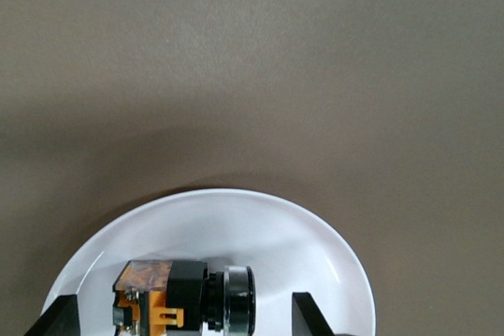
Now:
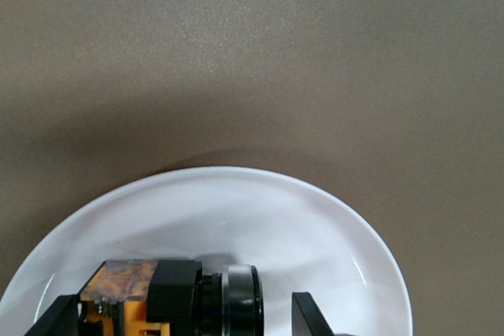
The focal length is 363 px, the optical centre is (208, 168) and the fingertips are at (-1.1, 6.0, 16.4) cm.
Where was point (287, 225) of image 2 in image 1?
[275, 234]
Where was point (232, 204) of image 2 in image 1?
[232, 218]
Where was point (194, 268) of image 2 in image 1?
[201, 267]
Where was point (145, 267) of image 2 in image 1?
[162, 266]
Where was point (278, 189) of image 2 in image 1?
[269, 206]
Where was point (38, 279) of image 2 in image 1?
[76, 274]
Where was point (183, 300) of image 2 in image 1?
[194, 292]
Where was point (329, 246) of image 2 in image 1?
[309, 252]
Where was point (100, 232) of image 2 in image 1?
[126, 238]
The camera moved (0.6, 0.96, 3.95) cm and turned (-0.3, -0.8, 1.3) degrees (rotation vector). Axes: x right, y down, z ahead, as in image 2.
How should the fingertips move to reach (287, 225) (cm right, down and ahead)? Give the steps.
Same point in image 1: (275, 234)
Lens distortion: small
With the camera's turn undone = (275, 234) rotated by (0.3, 0.8, -1.3) degrees = (282, 231)
Parallax in y = 231 - 225 = 6 px, too small to triangulate
Depth ≈ 16.0 cm
Right of the camera = (x - centre x) × depth / focal length = (287 - 208) × 16.0 / 363 = 3.5 cm
Down from the camera = (y - centre y) × depth / focal length = (225 - 168) × 16.0 / 363 = 2.5 cm
From the fingertips = (right, down, depth) - fingertips = (3.5, 2.5, 16.0) - (-1.1, 6.0, 16.4) = (4.6, -3.5, -0.4) cm
Between the fingers? no
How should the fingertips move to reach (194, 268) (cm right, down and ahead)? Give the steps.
Same point in image 1: (201, 267)
Lens distortion: small
With the camera's turn undone = (201, 267) rotated by (0.3, 0.8, -1.3) degrees = (208, 265)
Parallax in x = 208 - 194 = 14 px
Pixels from centre = 208 - 208 = 0 px
Depth = (focal length × move right - pixels from centre × move ahead) / parallax = (363 × 0.6 - 0 × 3.95) / 14 = (217.8 - 0) / 14 = 217.8 / 14 = 15.6 cm
Right of the camera = (x - centre x) × depth / focal length = (194 - 208) × 15.6 / 363 = -0.6 cm
Down from the camera = (y - centre y) × depth / focal length = (268 - 168) × 15.6 / 363 = 4.3 cm
From the fingertips = (right, down, depth) - fingertips = (-0.6, 4.3, 15.6) - (-1.1, 6.0, 16.4) = (0.5, -1.7, -0.8) cm
Between the fingers? maybe
